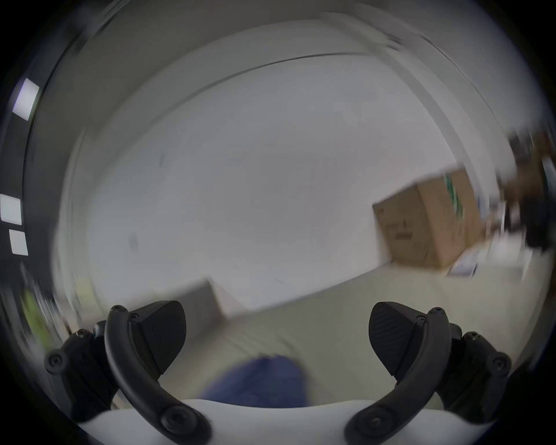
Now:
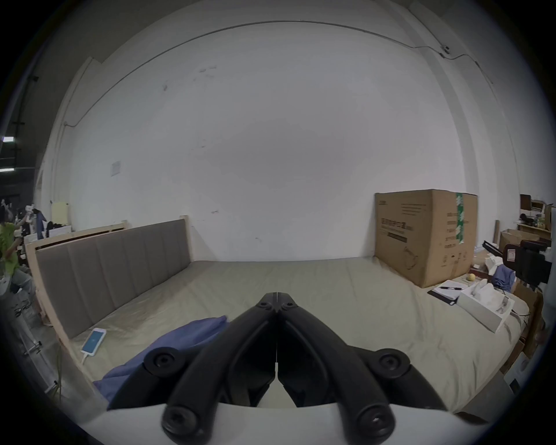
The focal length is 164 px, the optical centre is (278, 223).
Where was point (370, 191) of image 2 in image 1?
[368, 204]
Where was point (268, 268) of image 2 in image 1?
[296, 305]
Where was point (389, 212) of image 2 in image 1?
[389, 217]
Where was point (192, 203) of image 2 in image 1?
[212, 265]
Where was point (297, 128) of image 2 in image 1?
[284, 173]
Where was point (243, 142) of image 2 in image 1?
[242, 200]
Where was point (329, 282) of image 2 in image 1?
[353, 300]
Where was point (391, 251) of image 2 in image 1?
[404, 251]
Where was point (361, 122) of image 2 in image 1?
[337, 145]
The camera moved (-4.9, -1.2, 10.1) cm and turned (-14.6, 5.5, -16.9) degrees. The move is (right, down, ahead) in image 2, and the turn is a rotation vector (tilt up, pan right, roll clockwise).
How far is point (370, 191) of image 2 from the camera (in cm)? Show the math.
Match in image 1: (368, 204)
Lens distortion: too large to triangulate
Depth by eye ~ 113.9 cm
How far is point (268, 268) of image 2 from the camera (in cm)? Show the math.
Match in image 1: (296, 305)
Lens distortion: too large to triangulate
Depth by eye ~ 106.7 cm
